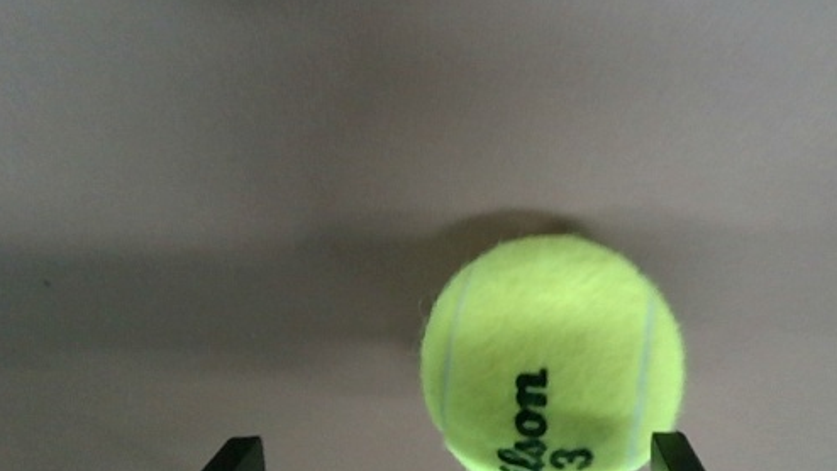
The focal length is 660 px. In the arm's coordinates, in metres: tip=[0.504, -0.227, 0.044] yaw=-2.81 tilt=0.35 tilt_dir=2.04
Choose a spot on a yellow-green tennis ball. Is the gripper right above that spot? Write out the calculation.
Yellow-green tennis ball: at (553, 343)
Spot straight below the gripper: (459, 448)
Offset right in the picture ~ 0.023 m
Offset up in the picture ~ 0.031 m
Picture right, in the arm's axes = (cos(yaw), sin(yaw)) = (cos(-2.81), sin(-2.81)) = (-0.946, -0.326)
Picture up, in the arm's axes = (-sin(yaw), cos(yaw)) = (0.326, -0.946)
Move = offset right * picture right + offset up * picture up = 0.023 * (-0.946, -0.326) + 0.031 * (0.326, -0.946) = (-0.012, -0.037) m
Goal = tip + move = (0.504, -0.227) + (-0.012, -0.037) = (0.492, -0.264) m
Distance to move = sqrt((-0.012)**2 + (-0.037)**2) = 0.039 m
Lined up (within 0.02 m)? 0.039 >= 0.02, so no
